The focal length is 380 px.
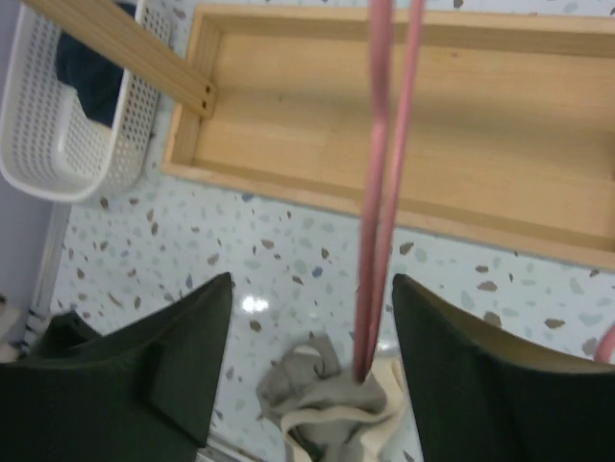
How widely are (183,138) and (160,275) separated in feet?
0.689

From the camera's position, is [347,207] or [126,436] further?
[347,207]

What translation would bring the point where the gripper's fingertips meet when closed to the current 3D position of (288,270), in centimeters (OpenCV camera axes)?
(-3.4, 2.8, 36.3)

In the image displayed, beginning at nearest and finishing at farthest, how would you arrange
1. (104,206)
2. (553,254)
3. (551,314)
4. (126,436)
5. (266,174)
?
(126,436) < (553,254) < (551,314) < (266,174) < (104,206)

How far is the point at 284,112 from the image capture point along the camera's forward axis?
514 millimetres

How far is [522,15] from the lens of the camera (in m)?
0.382

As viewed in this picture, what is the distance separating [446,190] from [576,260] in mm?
150

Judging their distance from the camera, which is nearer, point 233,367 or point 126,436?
point 126,436

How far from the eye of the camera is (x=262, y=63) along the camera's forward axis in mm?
527

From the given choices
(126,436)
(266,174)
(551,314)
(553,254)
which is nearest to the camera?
(126,436)

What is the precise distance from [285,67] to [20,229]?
54.1 cm

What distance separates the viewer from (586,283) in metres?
0.404

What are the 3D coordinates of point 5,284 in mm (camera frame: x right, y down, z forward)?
(-541, 83, 653)

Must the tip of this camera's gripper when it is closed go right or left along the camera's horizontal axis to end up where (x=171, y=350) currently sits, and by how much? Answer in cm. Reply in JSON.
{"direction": "left", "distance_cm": 3.1}

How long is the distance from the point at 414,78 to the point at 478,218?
0.185 metres

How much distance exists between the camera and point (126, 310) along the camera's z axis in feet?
1.955

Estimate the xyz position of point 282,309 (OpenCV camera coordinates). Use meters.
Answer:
(-0.043, 0.098, 0.513)

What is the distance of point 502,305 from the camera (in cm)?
42.9

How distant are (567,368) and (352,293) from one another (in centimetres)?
42.9

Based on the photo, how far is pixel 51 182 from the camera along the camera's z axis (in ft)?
1.937

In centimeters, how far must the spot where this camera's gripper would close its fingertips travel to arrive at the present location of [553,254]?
32.2

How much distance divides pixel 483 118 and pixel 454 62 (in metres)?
0.078

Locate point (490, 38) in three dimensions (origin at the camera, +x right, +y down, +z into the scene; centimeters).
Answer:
(19.3, -21.9, 41.2)

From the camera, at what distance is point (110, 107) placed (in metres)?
0.578

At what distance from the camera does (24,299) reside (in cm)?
68.6

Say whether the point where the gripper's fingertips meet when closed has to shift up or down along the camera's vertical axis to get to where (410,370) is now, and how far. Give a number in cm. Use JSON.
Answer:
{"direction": "down", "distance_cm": 2.4}
